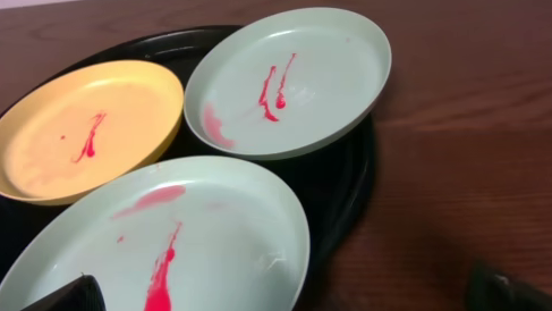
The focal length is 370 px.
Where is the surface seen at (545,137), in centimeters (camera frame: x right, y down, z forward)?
(20.8, -1.3, 28.2)

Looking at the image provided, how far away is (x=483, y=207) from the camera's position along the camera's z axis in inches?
9.76

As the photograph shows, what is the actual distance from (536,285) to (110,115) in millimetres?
366

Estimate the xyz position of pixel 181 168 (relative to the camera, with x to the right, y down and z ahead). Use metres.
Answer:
(-0.072, 0.010, 0.283)

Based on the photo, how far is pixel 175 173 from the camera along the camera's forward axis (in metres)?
0.283

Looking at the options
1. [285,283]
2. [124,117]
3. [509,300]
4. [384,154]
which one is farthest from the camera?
[124,117]

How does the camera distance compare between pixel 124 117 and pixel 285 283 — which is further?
pixel 124 117

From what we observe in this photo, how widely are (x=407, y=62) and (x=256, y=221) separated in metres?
0.235

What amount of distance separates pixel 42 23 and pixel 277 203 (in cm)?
52.6

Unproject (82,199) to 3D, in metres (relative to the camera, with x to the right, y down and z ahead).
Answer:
(-0.141, 0.032, 0.265)

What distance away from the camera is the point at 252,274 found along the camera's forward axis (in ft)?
0.691

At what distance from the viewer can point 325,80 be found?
1.063ft

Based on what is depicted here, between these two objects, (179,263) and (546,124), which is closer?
(179,263)

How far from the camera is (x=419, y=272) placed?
0.222 meters

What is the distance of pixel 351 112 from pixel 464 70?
0.493ft

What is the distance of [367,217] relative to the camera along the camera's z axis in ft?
0.833

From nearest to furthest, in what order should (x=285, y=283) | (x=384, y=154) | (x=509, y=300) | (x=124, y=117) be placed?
(x=509, y=300)
(x=285, y=283)
(x=384, y=154)
(x=124, y=117)

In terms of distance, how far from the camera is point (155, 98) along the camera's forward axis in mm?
365

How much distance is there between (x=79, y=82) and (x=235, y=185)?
23.6 centimetres

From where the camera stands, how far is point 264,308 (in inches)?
7.54

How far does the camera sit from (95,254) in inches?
9.61

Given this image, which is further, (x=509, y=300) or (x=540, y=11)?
(x=540, y=11)

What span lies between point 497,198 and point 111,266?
0.859 feet
